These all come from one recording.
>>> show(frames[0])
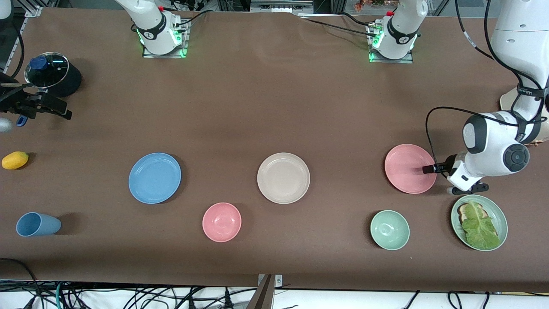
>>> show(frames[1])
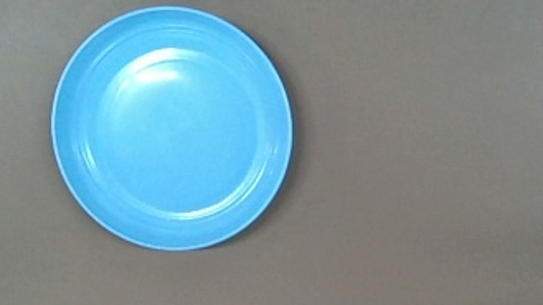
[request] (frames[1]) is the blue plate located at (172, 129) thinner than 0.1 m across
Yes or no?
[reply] no
